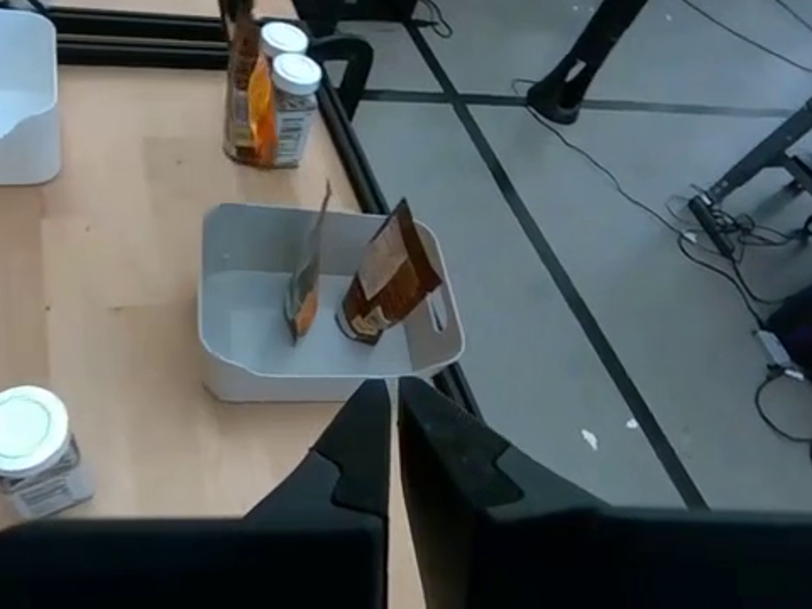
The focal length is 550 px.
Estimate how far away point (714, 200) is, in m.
2.23
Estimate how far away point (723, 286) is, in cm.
201.2
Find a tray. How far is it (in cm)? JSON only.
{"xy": [230, 366], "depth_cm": 37.0}
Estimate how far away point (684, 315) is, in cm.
187.3
